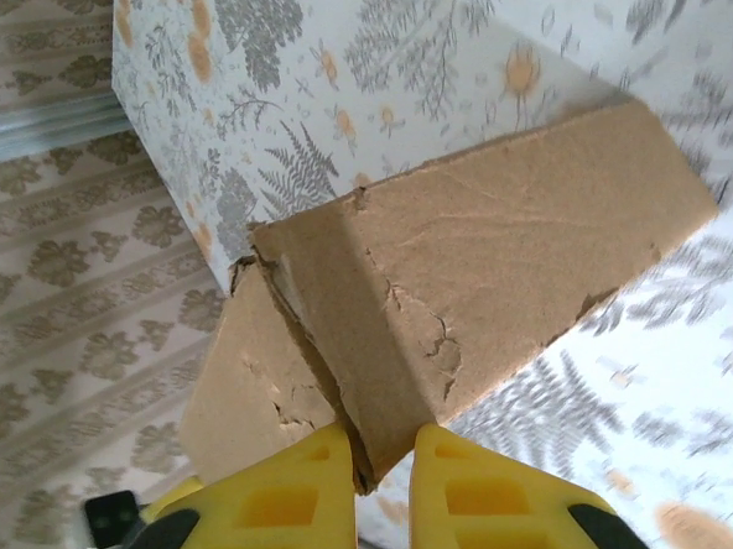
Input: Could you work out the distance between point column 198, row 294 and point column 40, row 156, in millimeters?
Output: 285 mm
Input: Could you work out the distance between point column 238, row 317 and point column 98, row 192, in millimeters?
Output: 689 mm
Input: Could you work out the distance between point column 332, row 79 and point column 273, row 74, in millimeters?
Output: 69 mm
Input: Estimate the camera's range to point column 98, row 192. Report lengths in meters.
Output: 0.691 m
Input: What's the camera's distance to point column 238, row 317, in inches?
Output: 4.5 in
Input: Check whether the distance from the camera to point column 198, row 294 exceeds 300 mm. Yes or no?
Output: yes
